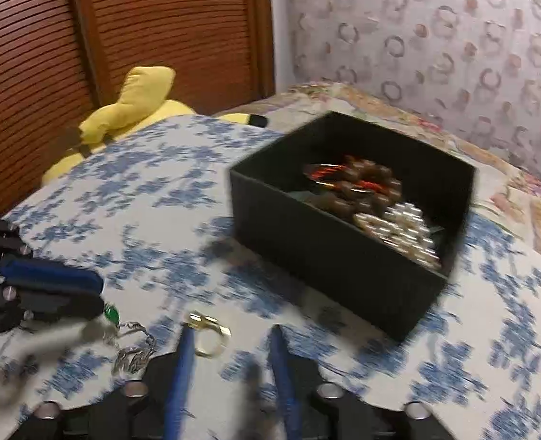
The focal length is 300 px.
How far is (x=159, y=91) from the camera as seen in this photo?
575 mm

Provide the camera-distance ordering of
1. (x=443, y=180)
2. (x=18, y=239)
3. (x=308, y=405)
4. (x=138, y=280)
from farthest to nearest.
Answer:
(x=443, y=180) → (x=138, y=280) → (x=18, y=239) → (x=308, y=405)

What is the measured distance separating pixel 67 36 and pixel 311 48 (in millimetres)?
1747

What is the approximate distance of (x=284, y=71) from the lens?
2086 millimetres

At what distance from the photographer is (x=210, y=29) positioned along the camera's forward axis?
921 mm

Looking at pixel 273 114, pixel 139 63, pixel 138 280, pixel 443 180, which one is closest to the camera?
pixel 138 280

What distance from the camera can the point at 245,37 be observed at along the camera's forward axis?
1073 mm

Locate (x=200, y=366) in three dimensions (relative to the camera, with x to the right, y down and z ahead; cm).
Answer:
(-3.4, 7.3, 13.2)

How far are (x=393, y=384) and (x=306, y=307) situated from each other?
0.214 ft

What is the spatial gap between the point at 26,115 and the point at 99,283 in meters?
0.759

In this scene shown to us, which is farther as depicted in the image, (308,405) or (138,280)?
(138,280)

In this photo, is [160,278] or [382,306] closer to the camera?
[382,306]

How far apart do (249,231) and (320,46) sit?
212.9 centimetres

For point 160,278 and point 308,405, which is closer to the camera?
point 308,405

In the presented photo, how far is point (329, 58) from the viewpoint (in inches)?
73.36

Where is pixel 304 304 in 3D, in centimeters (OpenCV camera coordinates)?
(2.0, 4.7, 16.2)

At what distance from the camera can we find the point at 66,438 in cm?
4.8

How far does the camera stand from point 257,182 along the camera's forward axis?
0.151 meters

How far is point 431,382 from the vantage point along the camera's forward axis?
0.122 metres

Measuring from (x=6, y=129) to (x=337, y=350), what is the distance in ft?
2.825

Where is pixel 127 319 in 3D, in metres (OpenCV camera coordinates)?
(-0.084, 0.058, 0.152)

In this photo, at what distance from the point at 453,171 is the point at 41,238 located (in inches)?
13.61

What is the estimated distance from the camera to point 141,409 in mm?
62
